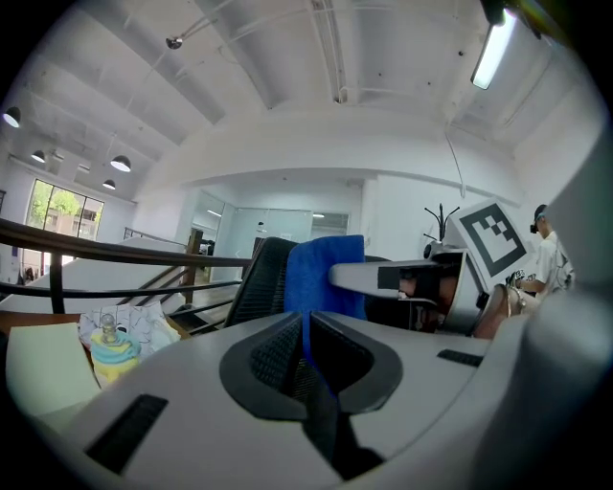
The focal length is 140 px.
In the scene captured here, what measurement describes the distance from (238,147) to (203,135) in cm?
159.6

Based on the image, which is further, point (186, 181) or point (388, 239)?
point (186, 181)

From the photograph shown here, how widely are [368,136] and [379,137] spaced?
0.14 metres

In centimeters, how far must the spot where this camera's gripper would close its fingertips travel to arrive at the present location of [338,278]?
4.5

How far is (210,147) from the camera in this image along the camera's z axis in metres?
2.23

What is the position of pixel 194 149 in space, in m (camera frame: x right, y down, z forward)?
(-2.431, -2.065, 2.412)

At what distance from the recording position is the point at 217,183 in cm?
225.3

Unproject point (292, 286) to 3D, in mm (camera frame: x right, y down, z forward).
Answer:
(-14, 50, 159)

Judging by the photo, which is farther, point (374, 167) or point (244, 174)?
point (244, 174)

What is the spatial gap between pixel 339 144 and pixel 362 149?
0.943 feet

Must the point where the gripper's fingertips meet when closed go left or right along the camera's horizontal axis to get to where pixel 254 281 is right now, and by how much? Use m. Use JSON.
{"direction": "left", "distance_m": 0.055}

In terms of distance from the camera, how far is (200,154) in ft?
7.51

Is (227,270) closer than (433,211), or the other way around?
(433,211)

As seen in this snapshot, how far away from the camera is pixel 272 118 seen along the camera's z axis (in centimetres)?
192.0

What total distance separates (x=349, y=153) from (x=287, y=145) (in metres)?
0.82

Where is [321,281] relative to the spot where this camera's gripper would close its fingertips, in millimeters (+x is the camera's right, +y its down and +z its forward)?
(10, -9, 48)

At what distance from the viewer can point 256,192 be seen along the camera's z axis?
381.5 centimetres

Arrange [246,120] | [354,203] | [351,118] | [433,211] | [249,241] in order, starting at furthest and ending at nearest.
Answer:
[249,241], [354,203], [246,120], [351,118], [433,211]

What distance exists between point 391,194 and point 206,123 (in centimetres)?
388.3

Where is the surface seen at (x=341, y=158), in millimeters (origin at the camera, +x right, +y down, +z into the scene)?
(418, -968, 1491)

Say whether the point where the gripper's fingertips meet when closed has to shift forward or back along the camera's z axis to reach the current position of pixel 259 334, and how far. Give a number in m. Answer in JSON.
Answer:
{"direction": "back", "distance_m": 0.043}

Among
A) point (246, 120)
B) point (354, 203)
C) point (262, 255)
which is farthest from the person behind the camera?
point (354, 203)

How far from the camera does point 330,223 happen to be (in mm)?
3689

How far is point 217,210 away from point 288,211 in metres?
2.07

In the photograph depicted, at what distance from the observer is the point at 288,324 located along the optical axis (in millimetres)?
86

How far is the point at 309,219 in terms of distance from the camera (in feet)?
12.00

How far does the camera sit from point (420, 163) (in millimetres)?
1247
